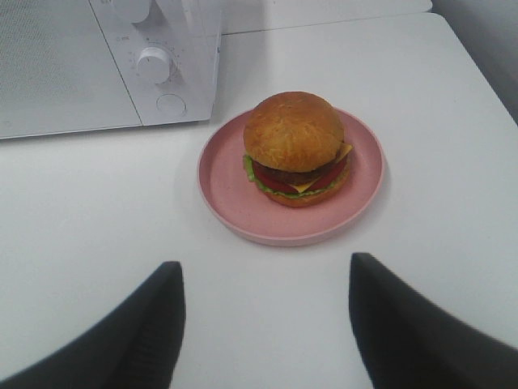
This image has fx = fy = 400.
From the fingertips, the distance to the burger at [297, 149] comes to 27 cm.
The z-distance from the camera to the pink plate at [231, 195] is 46 cm.
